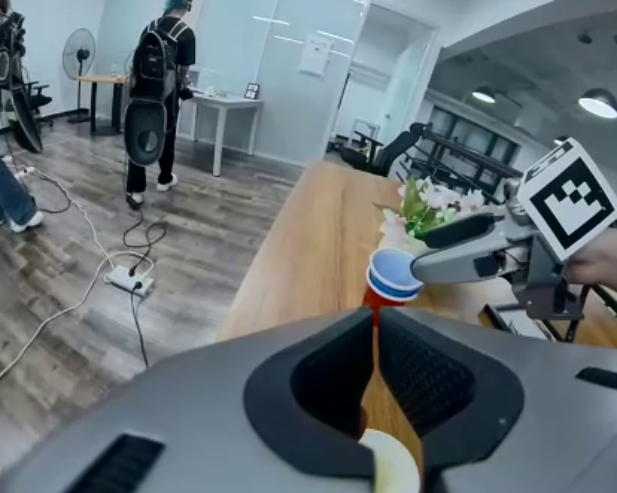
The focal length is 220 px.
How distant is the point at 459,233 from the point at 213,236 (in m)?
1.581

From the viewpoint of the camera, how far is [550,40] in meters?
1.002

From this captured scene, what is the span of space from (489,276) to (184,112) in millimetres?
3864

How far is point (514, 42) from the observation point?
152.4 centimetres

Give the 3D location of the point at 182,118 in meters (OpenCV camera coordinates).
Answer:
(-1.938, -1.737, 2.915)

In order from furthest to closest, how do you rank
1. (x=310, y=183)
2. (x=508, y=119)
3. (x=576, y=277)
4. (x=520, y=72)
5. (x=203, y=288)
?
(x=508, y=119) > (x=520, y=72) > (x=203, y=288) > (x=310, y=183) > (x=576, y=277)

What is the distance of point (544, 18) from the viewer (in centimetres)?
45.9

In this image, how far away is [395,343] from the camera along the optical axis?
93 mm

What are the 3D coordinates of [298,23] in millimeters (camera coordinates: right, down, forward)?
(-315, -2709, 2024)

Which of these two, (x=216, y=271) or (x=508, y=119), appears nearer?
(x=216, y=271)

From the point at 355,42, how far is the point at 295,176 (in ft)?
6.239

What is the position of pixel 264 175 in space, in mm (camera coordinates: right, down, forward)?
(-530, -805, 2573)

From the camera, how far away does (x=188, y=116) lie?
288.8cm

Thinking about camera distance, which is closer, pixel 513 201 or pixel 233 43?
pixel 513 201

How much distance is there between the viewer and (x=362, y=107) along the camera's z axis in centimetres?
333.1

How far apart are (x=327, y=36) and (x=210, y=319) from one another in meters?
3.128

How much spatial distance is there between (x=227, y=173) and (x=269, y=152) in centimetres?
90.0

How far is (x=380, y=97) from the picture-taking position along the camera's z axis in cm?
310.7

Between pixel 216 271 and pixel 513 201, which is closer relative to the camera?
pixel 513 201

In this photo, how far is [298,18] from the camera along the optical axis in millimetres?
1990

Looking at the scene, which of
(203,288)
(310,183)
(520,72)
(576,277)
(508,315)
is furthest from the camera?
(520,72)

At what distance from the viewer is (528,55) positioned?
1.592 metres

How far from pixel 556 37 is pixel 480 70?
8.107ft
